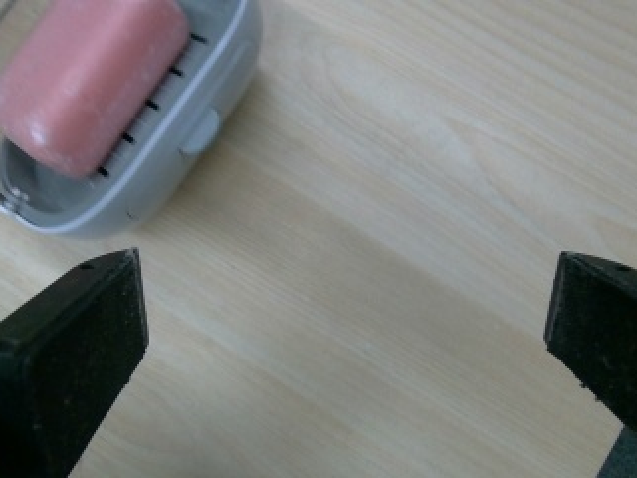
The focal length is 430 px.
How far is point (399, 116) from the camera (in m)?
0.215
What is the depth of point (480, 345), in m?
0.206
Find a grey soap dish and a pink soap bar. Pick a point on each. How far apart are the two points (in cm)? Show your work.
Grey soap dish: at (206, 110), depth ≈ 16.9 cm
Pink soap bar: at (86, 76), depth ≈ 15.4 cm
Difference in the image plane ≈ 4.0 cm
Depth difference = 16.9 - 15.4 = 1.5 cm
Distance = √(difference in the image plane² + depth difference²) = √(4.0² + 1.5²) = 4.3 cm
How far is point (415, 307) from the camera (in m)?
0.207
